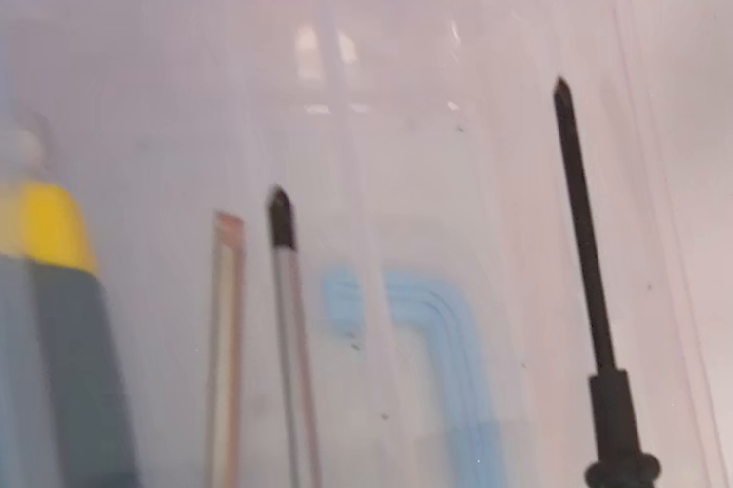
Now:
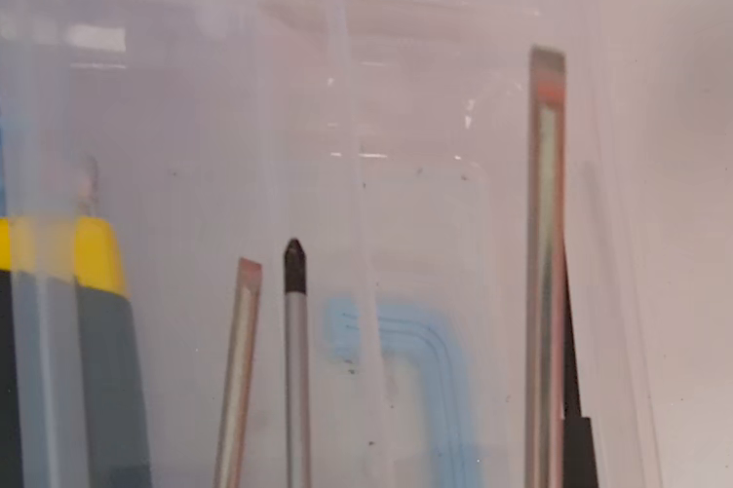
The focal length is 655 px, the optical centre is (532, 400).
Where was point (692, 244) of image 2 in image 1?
[708, 183]
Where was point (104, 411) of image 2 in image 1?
[78, 403]
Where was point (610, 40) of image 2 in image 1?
out of view
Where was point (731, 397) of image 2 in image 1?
out of view
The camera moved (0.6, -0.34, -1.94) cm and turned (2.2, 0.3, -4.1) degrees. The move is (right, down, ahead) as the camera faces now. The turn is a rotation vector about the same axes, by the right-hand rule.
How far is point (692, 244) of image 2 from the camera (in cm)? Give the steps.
In image 1: (708, 183)
Lens distortion: small, but non-square pixels can throw off triangulation
Estimated depth ≈ 32.2 cm
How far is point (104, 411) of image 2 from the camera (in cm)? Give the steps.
In image 1: (78, 403)
Lens distortion: small
Without the rotation = (78, 403) rotated by (-2.2, -0.3, 4.1) degrees = (73, 395)
Disparity in x = 73 - 104 = -31 px
Pixels from centre = 73 - 532 = -459 px
Depth = (focal length · move right - pixels from centre · move ahead) / disparity = (655 · 0.6 - (-459) · (-1.94)) / (-31) = (393 - 890.46) / (-31) = -497.46 / (-31) = 16.0 cm
